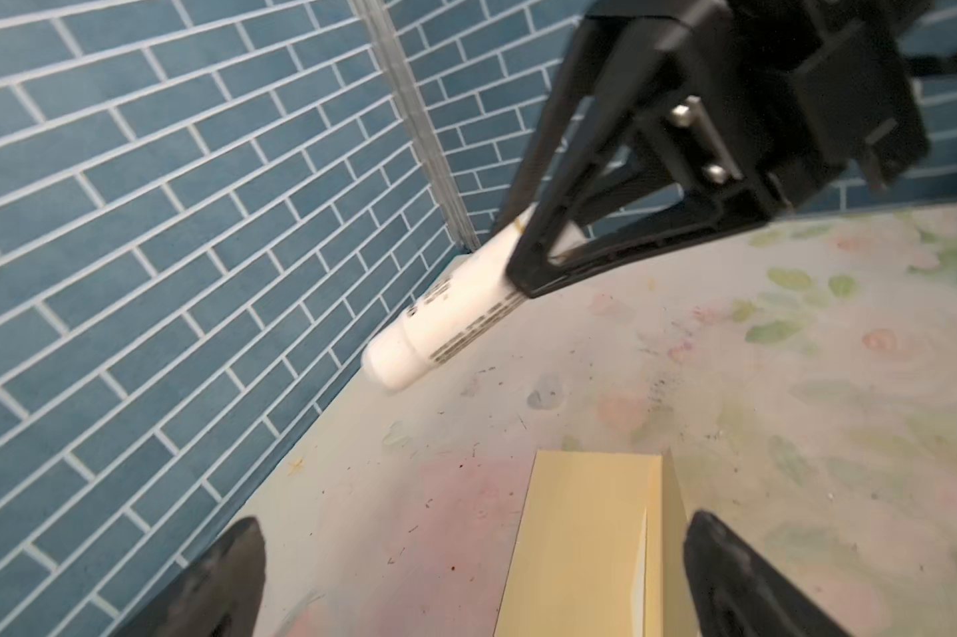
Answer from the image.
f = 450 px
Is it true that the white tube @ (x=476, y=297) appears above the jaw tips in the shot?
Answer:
Yes.
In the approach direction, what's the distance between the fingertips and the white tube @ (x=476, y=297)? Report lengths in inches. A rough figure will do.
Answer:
Close to 3in.
